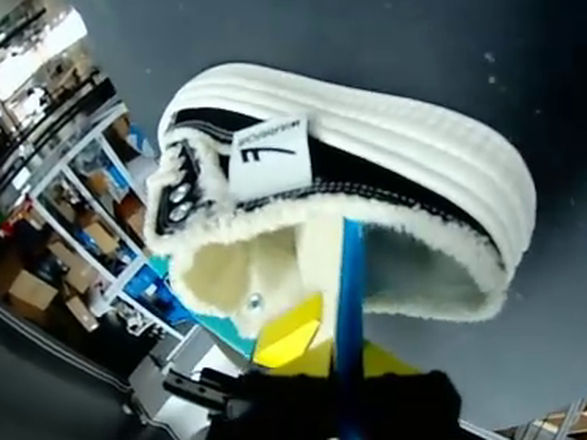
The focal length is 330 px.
**Question:** Depth estimate for the point at [209, 376], please. [cm] Reply in plain English.
**Answer:** About 20.0 cm from the camera.

**Question:** Let me check the distance from the point at [209, 376] to the point at [152, 418]. [cm] Reply in plain English.
**Answer:** Roughly 475.1 cm in a straight line.

**Question:** Please determine how far apart the point at [62, 207] and the point at [103, 396] are. [cm] Reply in plain English.
**Answer:** My estimate is 275.0 cm.

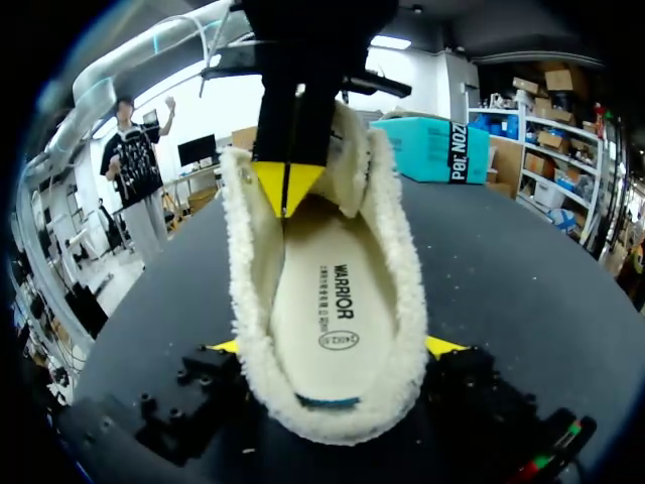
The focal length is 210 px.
**Question:** Depth estimate for the point at [342, 130], please. [cm] Reply in plain English.
**Answer:** About 11.4 cm from the camera.

**Question:** Let me check the distance from the point at [489, 288] to the point at [316, 251]. [cm] Reply in plain English.
**Answer:** Roughly 13.8 cm in a straight line.

**Question:** Please determine how far apart the point at [342, 130] and the point at [279, 303] are. [cm] Reply in plain English.
**Answer:** My estimate is 10.8 cm.

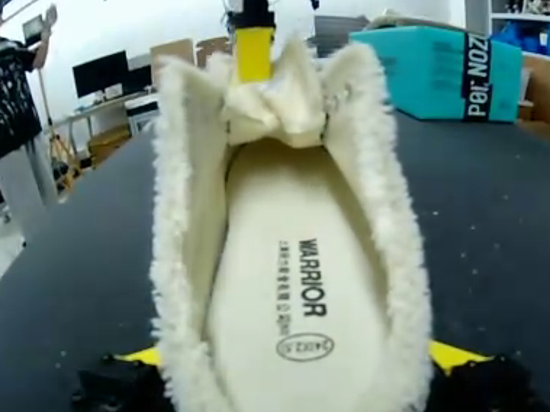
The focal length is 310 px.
**Question:** Depth estimate for the point at [129, 364], please. [cm] Reply in plain English.
**Answer:** About 7.2 cm from the camera.

**Question:** Let me check the distance from the point at [81, 222] to the point at [482, 221]. [cm] Reply in plain English.
**Answer:** Roughly 32.3 cm in a straight line.

**Question:** Please determine how far apart the point at [373, 316] and the point at [144, 193] are. [cm] Reply in plain English.
**Answer:** My estimate is 24.4 cm.

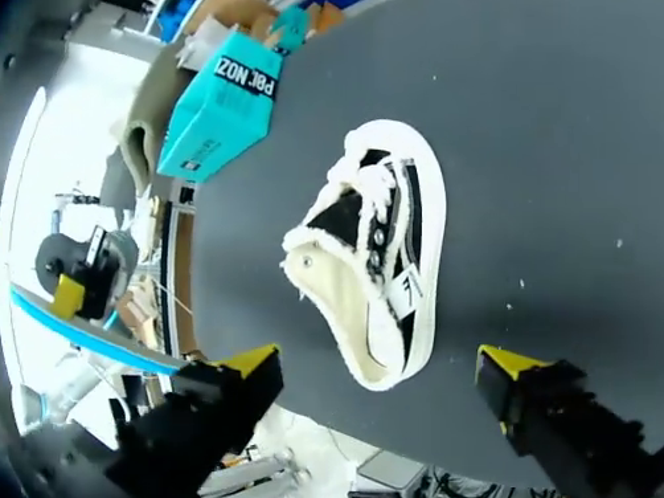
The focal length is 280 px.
**Question:** Depth estimate for the point at [591, 232], please. [cm] Reply in plain English.
**Answer:** About 14.9 cm from the camera.

**Question:** Let me check the distance from the point at [487, 37] to the point at [251, 302]. [cm] Reply in plain English.
**Answer:** Roughly 53.0 cm in a straight line.

**Question:** Please determine how far apart the point at [610, 325] and the point at [352, 102] are. [cm] Reply in plain English.
**Answer:** My estimate is 39.8 cm.

